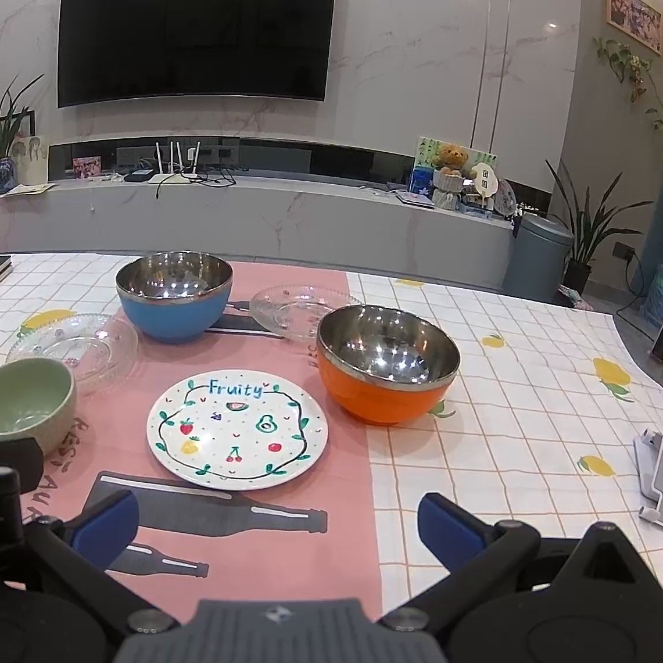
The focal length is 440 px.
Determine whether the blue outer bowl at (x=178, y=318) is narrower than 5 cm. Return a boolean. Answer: false
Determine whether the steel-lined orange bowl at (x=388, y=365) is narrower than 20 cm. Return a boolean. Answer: true
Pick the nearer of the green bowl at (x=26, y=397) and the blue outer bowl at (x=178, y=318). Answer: the green bowl
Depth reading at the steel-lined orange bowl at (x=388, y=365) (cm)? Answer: 38.9 cm
